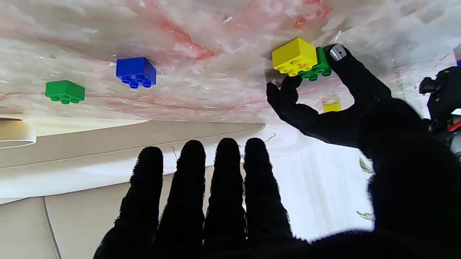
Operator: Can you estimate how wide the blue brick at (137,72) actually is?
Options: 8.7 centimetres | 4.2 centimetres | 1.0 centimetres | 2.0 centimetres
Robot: 4.2 centimetres
